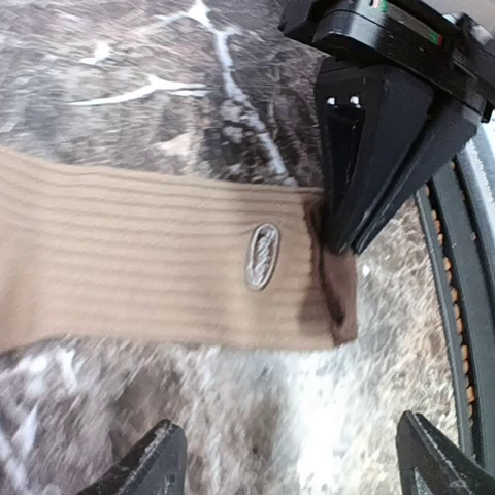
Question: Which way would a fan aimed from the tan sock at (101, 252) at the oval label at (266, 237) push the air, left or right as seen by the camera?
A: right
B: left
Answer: A

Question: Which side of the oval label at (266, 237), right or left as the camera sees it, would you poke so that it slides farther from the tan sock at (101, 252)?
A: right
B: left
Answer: B

